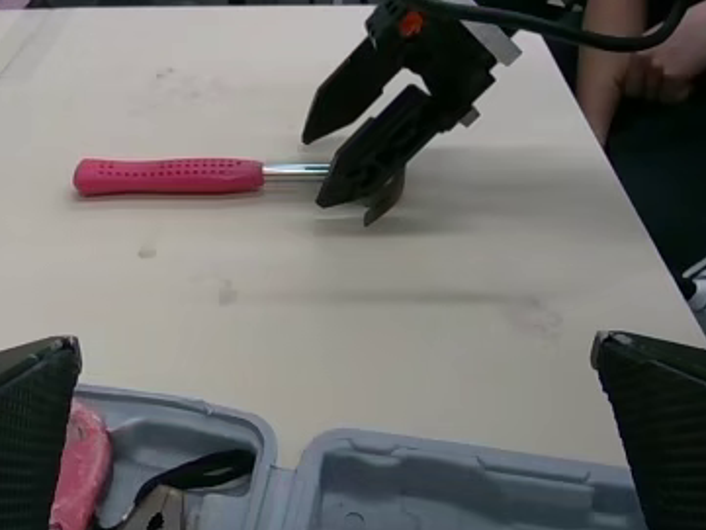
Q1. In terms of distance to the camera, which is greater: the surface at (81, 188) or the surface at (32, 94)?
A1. surface at (32, 94)

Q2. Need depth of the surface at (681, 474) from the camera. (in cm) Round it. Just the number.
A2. 8

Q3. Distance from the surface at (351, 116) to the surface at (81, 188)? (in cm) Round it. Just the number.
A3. 16

